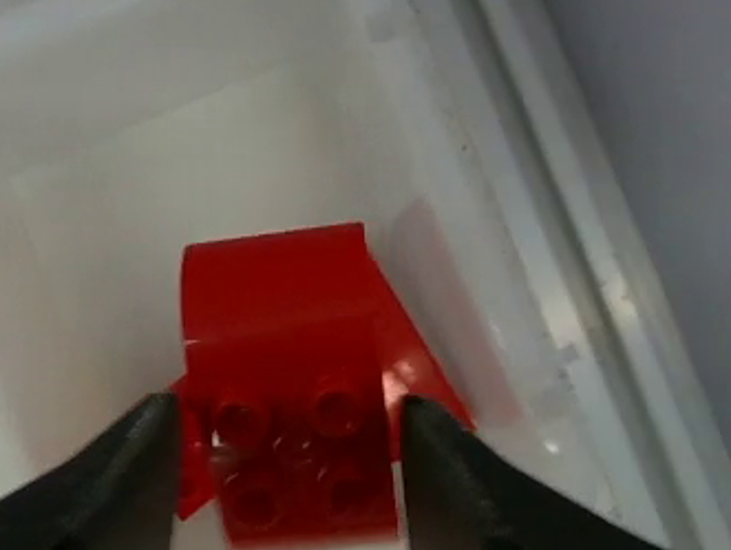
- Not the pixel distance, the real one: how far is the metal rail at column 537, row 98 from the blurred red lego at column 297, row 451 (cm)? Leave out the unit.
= 17.4
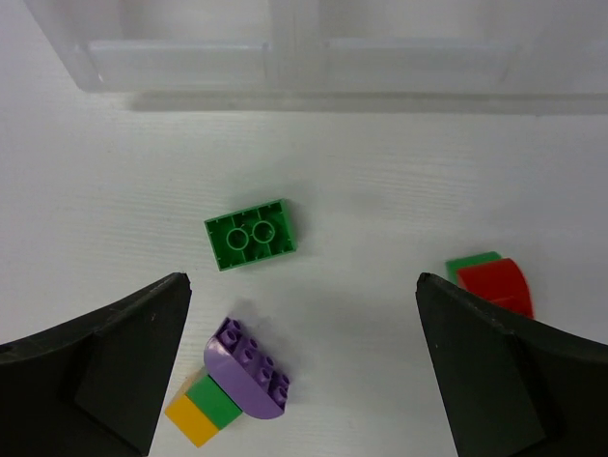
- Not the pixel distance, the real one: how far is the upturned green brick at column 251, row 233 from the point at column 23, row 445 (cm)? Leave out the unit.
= 16.4
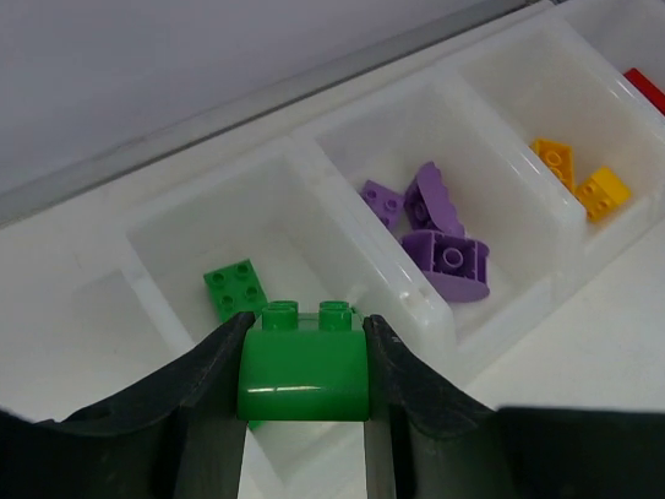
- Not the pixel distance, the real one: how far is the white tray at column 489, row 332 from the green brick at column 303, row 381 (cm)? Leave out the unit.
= 20.3
